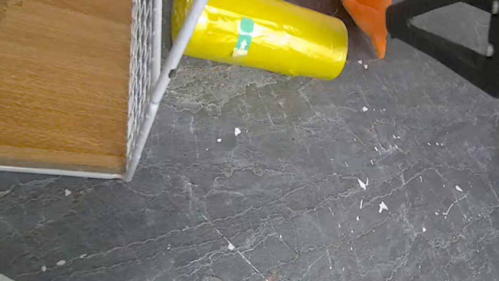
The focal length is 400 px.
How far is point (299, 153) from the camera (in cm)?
30.2
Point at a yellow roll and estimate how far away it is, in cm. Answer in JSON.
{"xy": [258, 32], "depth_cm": 28.6}
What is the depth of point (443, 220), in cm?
35.9
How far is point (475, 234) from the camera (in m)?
0.375
